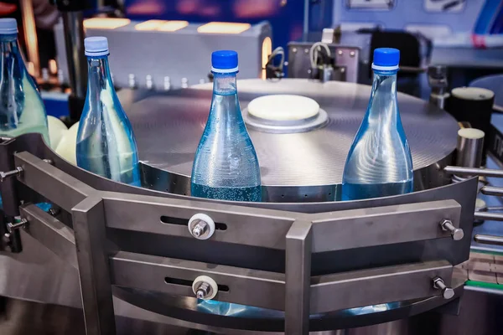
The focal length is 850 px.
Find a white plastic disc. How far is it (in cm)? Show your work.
Pixel: (283, 107)
Endpoints: (247, 107), (318, 108)
Apparent size = √((318 − 247)² + (108 − 107)²) = 71 px
Actual size ≈ 9.2 cm
Depth = focal length × actual size ÷ apparent size = 850 × 9.2 ÷ 71 = 110.1 cm
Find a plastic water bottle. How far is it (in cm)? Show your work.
Pixel: (379, 140)
Endpoints: (374, 197), (389, 49)
Apparent size = √((389 − 374)² + (197 − 49)²) = 149 px
Actual size ≈ 16.5 cm
Depth = focal length × actual size ÷ apparent size = 850 × 16.5 ÷ 149 = 94.1 cm
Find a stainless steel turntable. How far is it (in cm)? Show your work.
Pixel: (283, 152)
Endpoints: (135, 131), (454, 141)
Apparent size = √((454 − 135)² + (141 − 131)²) = 319 px
Actual size ≈ 40.7 cm
Depth = focal length × actual size ÷ apparent size = 850 × 40.7 ÷ 319 = 108.4 cm
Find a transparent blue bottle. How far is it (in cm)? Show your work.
Pixel: (225, 153)
Endpoints: (225, 50), (225, 314)
Apparent size = 314 − 50 = 264 px
Actual size ≈ 29.0 cm
Depth = focal length × actual size ÷ apparent size = 850 × 29.0 ÷ 264 = 93.4 cm
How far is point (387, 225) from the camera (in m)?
0.846
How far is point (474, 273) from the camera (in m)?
1.048
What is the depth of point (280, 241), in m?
0.841
